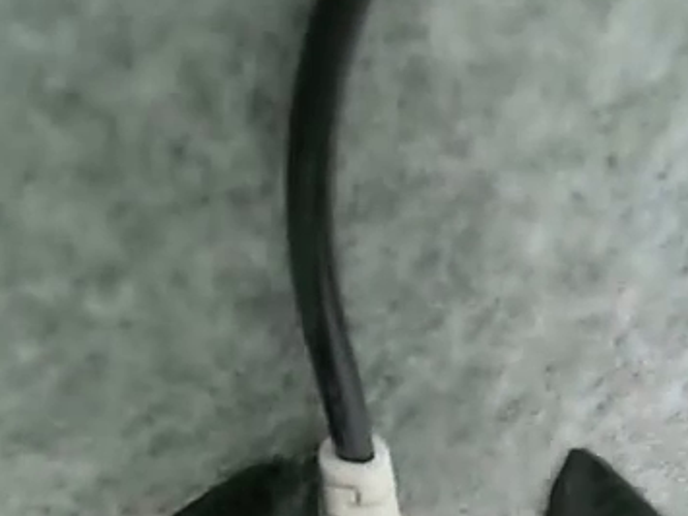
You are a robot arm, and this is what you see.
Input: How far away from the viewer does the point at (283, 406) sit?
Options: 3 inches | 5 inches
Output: 5 inches
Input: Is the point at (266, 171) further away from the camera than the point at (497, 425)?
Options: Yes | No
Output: No
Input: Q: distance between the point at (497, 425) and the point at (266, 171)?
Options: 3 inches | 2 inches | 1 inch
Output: 3 inches
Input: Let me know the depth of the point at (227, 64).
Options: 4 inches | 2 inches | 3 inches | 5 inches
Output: 4 inches
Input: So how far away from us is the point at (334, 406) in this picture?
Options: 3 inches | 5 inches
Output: 5 inches
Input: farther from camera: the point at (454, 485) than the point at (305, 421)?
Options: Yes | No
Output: Yes
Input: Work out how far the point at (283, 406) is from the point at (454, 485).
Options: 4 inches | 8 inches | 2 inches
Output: 2 inches
